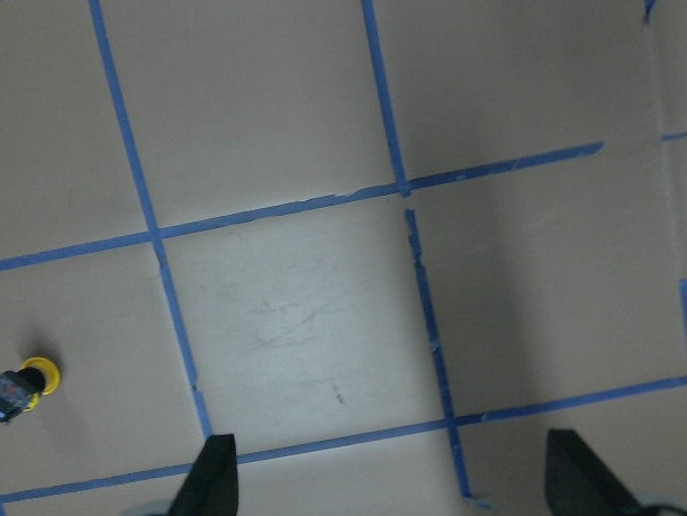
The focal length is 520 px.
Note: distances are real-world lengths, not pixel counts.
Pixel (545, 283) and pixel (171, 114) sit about 0.383 metres from each other.
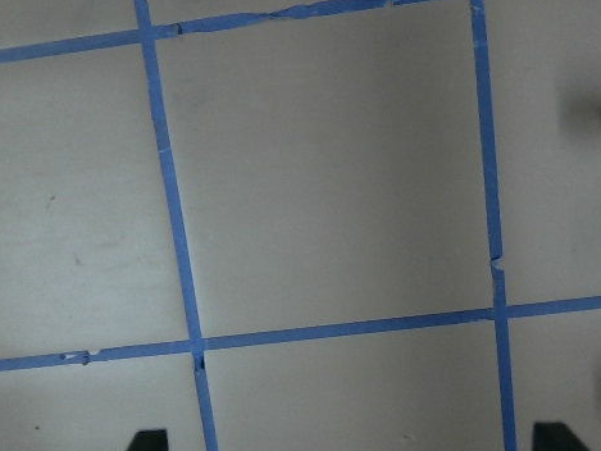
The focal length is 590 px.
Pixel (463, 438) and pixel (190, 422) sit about 0.221 metres from each other.
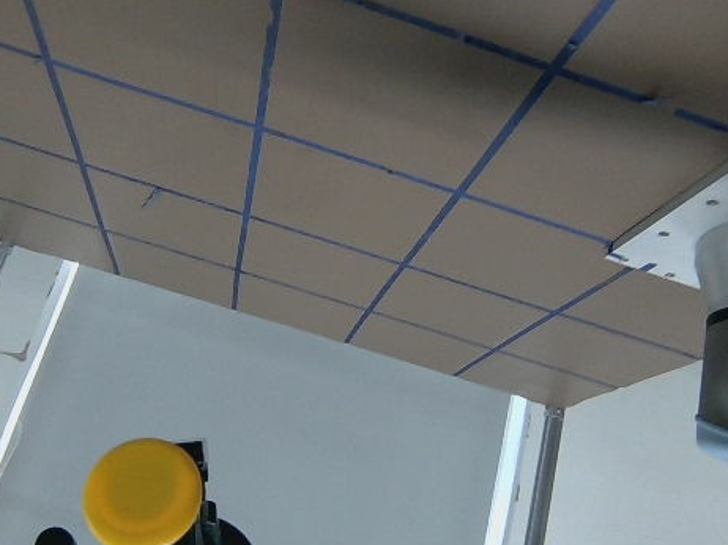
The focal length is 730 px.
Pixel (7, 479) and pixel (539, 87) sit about 2.311 metres from each other.
